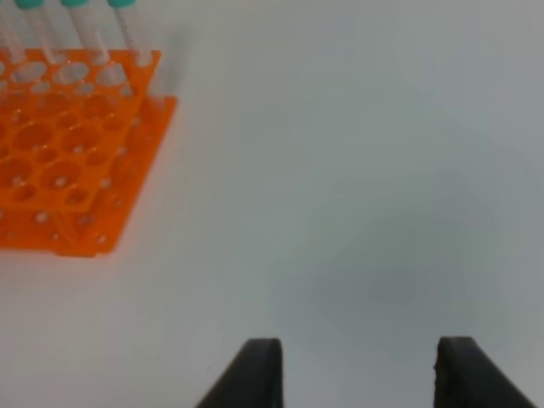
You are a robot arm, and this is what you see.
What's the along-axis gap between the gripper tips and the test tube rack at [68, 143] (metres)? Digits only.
0.352

